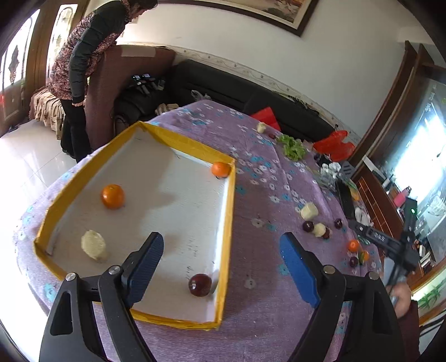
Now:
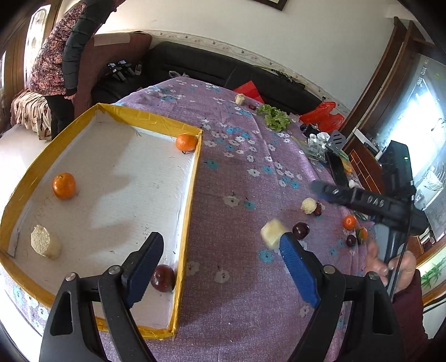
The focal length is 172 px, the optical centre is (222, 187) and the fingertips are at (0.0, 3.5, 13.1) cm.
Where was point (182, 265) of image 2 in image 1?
[226, 273]
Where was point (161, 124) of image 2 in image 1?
[198, 149]
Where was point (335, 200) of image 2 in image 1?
[342, 226]
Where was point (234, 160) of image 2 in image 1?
[258, 187]
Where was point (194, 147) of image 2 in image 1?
[227, 174]
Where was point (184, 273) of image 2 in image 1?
[227, 277]
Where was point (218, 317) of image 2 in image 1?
[246, 316]
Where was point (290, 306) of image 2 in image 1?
[301, 311]
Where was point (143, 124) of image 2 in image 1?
[181, 148]
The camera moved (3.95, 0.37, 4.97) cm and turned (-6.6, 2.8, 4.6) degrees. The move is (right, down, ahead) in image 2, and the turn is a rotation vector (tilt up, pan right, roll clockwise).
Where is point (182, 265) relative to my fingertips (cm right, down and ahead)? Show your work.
Match in image 1: (226, 273)
Lens distortion: too large to triangulate
Depth ≈ 14.1 cm
Right of the camera ≈ -3.6 cm
Down from the camera ≈ 7.1 cm
Offset = (right, down, depth) - fingertips = (-3.6, 7.1, 14.1) - (0.0, 3.5, 13.1) = (-3.6, 3.6, 1.0) cm
Is that point where the fingertips would close? no
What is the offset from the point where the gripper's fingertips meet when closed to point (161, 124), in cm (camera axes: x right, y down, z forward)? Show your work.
Match in image 1: (198, 149)
Lens distortion: too large to triangulate
Depth ≈ 28.9 cm
Right of the camera ≈ -11.3 cm
Down from the camera ≈ -11.8 cm
Offset = (right, down, depth) - fingertips = (-11.3, -11.8, 28.9) - (0.0, 3.5, 13.1) = (-11.3, -15.3, 15.8) cm
Is that point where the fingertips would close? no
